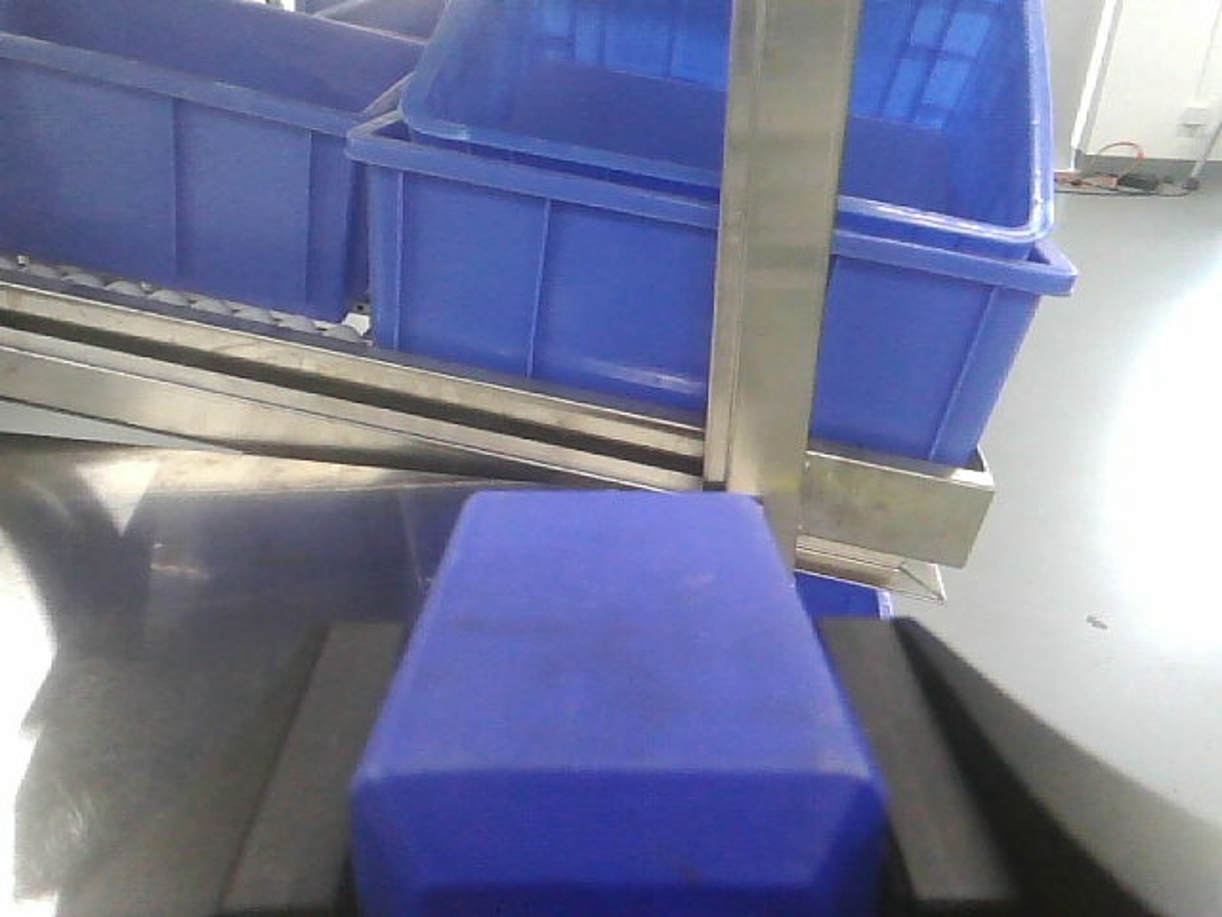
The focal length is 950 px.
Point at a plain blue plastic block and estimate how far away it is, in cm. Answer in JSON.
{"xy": [617, 730], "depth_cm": 7.8}
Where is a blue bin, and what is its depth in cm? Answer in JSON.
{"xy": [172, 138], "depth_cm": 69.2}
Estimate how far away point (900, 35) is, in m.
0.822
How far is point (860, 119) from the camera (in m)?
0.867
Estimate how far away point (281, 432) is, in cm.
66.5
